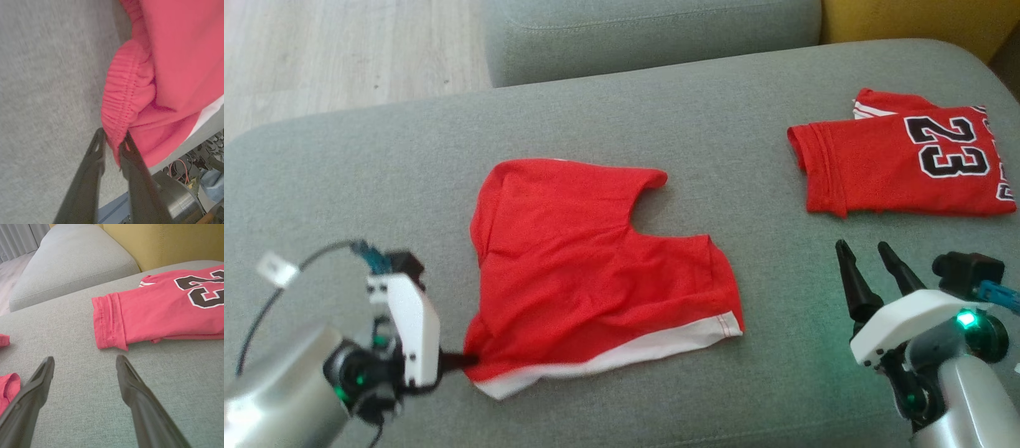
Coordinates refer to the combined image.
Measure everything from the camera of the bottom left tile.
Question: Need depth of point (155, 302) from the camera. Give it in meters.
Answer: Looks like 0.257 meters.

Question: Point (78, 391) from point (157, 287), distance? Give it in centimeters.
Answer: Best guess: 22.0 centimeters.

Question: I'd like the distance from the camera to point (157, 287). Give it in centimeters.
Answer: It's about 29.1 centimeters away.

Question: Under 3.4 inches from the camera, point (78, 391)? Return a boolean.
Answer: False

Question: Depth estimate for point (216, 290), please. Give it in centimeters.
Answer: Roughly 24.9 centimeters from the viewpoint.

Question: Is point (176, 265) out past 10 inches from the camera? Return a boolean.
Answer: True

